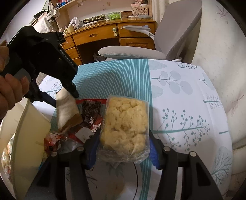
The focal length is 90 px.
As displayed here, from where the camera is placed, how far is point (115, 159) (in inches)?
3.85

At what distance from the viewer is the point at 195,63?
0.817 feet

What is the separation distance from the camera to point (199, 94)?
170 millimetres

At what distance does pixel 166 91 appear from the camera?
0.600 feet

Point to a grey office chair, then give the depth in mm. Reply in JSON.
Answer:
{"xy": [138, 52], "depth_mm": 262}

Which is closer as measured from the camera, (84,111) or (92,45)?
(84,111)

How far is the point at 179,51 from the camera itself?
0.31 metres

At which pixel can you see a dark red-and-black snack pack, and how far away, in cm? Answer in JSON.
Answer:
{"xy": [92, 114], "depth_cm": 15.0}

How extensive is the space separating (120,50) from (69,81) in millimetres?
205

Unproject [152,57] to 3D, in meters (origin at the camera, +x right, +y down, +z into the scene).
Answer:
(0.091, -0.152, 0.256)

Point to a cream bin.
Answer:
(23, 131)

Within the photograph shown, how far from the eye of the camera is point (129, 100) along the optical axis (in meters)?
0.14

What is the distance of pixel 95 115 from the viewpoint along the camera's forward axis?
5.84 inches

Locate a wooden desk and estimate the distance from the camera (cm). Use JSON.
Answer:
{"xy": [107, 34], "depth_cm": 67.6}

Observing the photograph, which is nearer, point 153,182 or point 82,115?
point 153,182

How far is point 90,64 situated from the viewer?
275 mm

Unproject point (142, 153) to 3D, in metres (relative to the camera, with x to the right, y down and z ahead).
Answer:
(0.022, 0.053, 0.096)

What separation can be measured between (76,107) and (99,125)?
5.5 centimetres

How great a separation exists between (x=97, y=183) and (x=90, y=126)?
3.72 inches

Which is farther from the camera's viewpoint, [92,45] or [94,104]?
[92,45]

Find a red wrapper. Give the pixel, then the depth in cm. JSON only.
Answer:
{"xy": [53, 140], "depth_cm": 12.2}

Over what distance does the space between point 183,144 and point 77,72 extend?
20.9 cm

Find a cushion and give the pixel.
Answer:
(223,69)
